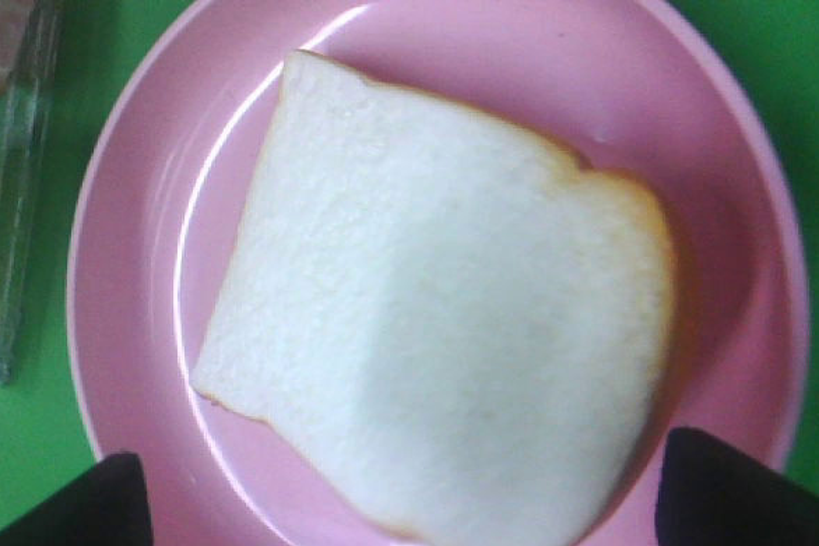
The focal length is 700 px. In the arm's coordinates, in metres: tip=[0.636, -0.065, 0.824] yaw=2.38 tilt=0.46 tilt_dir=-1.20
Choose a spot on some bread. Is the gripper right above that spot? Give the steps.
Bread: pixel (447, 300)
Going straight down, the gripper lands at: (483, 398)
Gap right in the image ≈ -0.010 m
Gap up in the image ≈ 0.024 m
Image right, in the arm's axes = (cos(yaw), sin(yaw)) = (cos(2.38), sin(2.38)) = (-0.724, 0.690)
Image up, in the arm's axes = (-sin(yaw), cos(yaw)) = (-0.690, -0.724)
Move = gap right × image right + gap up × image up = -0.010 × (-0.724, 0.690) + 0.024 × (-0.690, -0.724) = (-0.009, -0.024) m
Target = tip + move = (0.636, -0.065) + (-0.009, -0.024) = (0.627, -0.089) m
Length of the move = √((-0.009)² + (-0.024)²) = 0.026 m
Lined up (within 0.02 m)? 0.026 ≥ 0.02, so no
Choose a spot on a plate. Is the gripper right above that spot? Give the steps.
Plate: pixel (615, 77)
Going straight down, the gripper lands at: (483, 398)
Gap right in the image ≈ 0.025 m
Gap up in the image ≈ 0.079 m
Image right, in the arm's axes = (cos(yaw), sin(yaw)) = (cos(2.38), sin(2.38)) = (-0.724, 0.690)
Image up, in the arm's axes = (-sin(yaw), cos(yaw)) = (-0.690, -0.724)
Move = gap right × image right + gap up × image up = 0.025 × (-0.724, 0.690) + 0.079 × (-0.690, -0.724) = (-0.073, -0.040) m
Target = tip + move = (0.636, -0.065) + (-0.073, -0.040) = (0.563, -0.105) m
Length of the move = √((-0.073)² + (-0.040)²) = 0.083 m
Lined up (within 0.02 m)? 0.083 ≥ 0.02, so no
